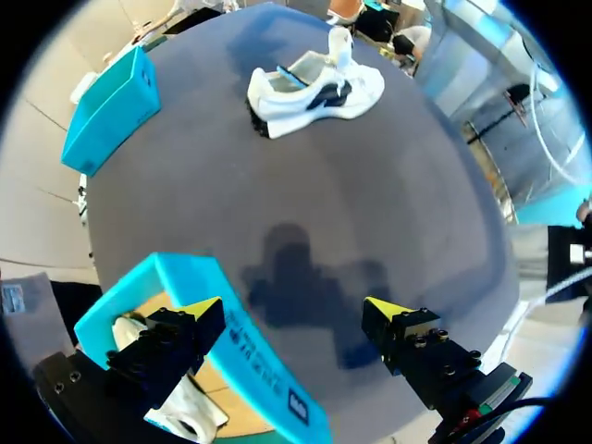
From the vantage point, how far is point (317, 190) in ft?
1.00

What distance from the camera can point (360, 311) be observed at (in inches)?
10.82

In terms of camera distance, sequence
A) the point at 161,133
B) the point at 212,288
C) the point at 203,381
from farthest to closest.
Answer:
the point at 161,133
the point at 203,381
the point at 212,288

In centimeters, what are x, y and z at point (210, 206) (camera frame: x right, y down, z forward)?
(-13.9, -3.3, 30.2)

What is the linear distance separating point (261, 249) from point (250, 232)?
3.1 centimetres

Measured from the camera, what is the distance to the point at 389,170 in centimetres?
31.2

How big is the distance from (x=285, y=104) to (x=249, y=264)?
0.822 feet

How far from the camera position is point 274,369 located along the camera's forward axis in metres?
0.22

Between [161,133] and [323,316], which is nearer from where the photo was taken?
[323,316]

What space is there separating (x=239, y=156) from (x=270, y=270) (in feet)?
0.65

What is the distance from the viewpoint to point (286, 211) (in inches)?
11.81

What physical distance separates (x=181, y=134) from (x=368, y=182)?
1.249ft

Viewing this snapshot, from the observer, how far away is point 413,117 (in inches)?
13.16

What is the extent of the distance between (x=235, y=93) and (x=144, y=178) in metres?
0.27

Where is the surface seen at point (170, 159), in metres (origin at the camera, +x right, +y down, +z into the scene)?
(-0.248, -0.134, 0.318)

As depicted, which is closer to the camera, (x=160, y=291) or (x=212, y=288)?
(x=212, y=288)

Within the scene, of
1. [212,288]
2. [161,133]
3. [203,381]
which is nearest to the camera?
[212,288]

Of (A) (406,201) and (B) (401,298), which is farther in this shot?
(A) (406,201)

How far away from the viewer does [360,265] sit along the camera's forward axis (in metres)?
0.29

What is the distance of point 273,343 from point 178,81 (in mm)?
665

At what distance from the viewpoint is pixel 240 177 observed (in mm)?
310

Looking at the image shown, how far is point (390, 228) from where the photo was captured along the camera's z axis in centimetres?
29.6

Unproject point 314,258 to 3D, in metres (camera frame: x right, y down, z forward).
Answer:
(0.031, 0.048, 0.289)
